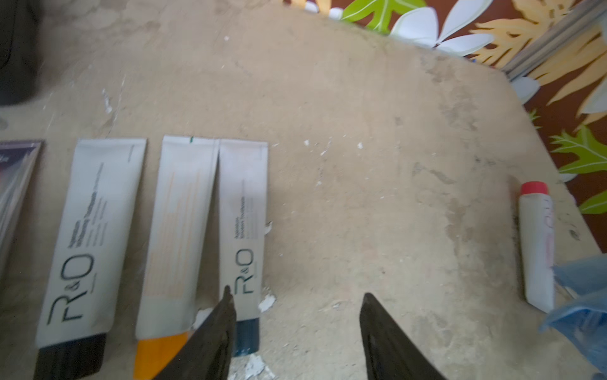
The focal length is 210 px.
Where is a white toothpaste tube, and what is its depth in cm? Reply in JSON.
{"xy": [243, 156], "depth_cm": 21.3}
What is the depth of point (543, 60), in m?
0.469
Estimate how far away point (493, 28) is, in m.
0.430
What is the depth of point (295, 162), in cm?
23.4
